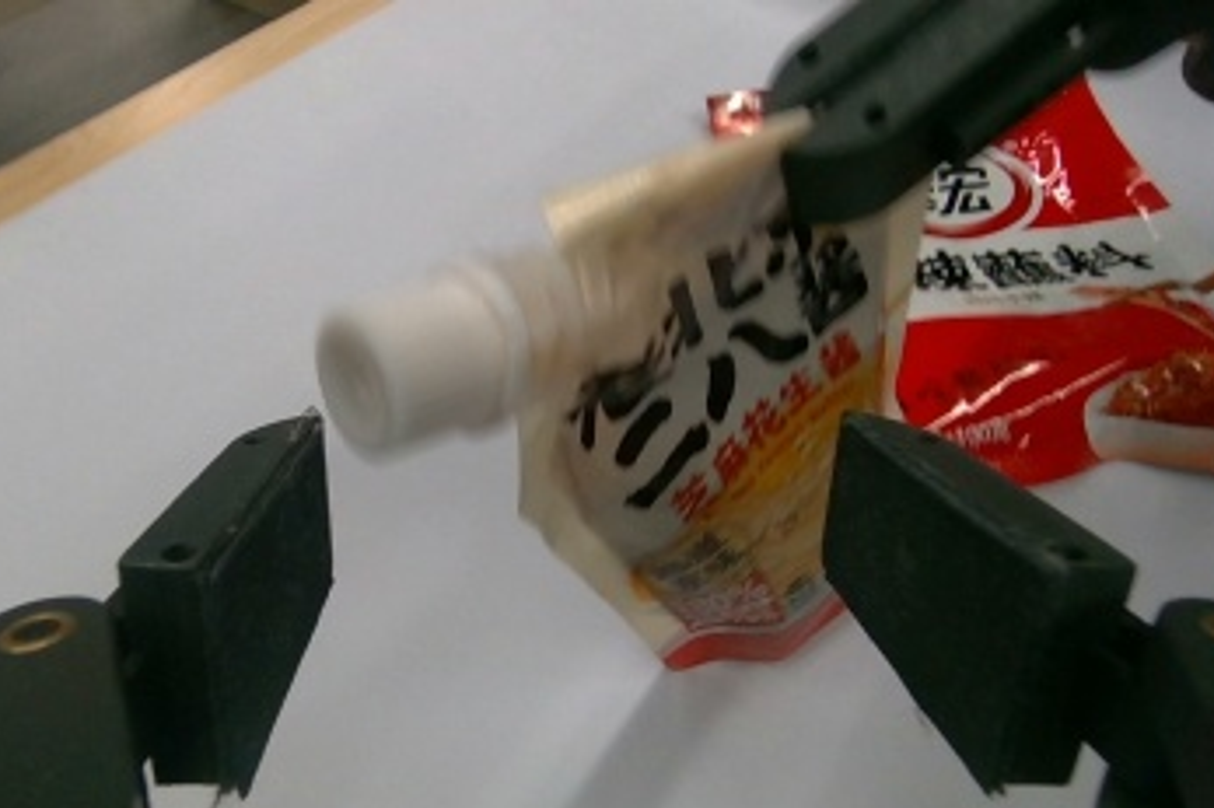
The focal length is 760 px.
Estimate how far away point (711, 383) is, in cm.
12.6
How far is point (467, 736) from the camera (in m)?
0.201
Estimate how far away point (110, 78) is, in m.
1.684
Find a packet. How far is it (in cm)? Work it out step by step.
Location: (669, 341)
Edge pixels: (539, 526), (781, 184)
Span in the image = sqrt((781 - 539)^2 + (526 - 184)^2) = 419 px
True span ≈ 6.6 cm
Depth = focal length * true span / span in the image = 760 * 6.6 / 419 = 12.0 cm
